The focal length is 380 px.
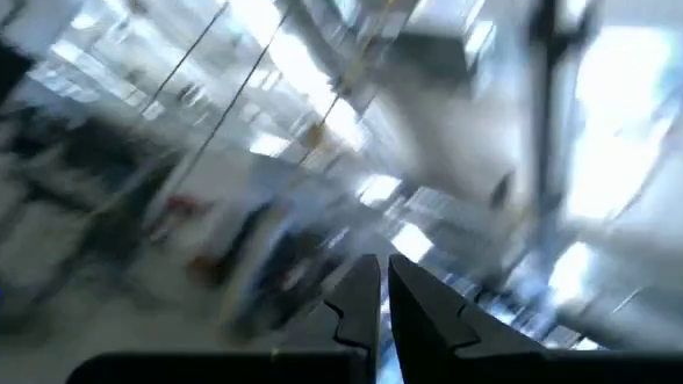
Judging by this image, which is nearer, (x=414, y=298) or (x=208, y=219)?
(x=414, y=298)

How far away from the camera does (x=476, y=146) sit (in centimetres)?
295.9

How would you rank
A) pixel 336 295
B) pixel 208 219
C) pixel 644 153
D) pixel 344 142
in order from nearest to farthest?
pixel 336 295
pixel 644 153
pixel 208 219
pixel 344 142

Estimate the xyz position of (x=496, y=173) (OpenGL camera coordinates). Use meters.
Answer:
(1.277, 0.151, -3.075)

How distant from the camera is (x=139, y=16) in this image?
296.4cm

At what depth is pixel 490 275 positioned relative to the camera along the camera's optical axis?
423.8cm

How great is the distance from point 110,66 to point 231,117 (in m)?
0.964

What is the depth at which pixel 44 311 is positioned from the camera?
2557 mm

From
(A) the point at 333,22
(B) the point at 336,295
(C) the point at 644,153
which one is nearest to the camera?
(B) the point at 336,295

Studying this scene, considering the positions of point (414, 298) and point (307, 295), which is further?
point (307, 295)

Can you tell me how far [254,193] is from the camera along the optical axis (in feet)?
11.010

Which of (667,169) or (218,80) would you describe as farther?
(218,80)

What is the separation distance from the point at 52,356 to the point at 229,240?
4.578 ft

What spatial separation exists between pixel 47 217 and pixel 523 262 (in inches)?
164.72

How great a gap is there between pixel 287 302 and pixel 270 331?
0.286 metres

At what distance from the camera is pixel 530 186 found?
2963mm

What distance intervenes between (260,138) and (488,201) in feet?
6.991

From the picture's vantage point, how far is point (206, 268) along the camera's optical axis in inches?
123.07

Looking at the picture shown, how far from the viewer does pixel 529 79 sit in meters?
2.243

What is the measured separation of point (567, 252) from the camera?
11.002ft

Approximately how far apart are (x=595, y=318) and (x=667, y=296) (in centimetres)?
90.8

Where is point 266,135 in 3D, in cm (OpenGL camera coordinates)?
(-67.4, 51.0, -341.5)

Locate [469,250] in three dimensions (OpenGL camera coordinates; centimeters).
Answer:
(139.9, -63.5, -406.0)
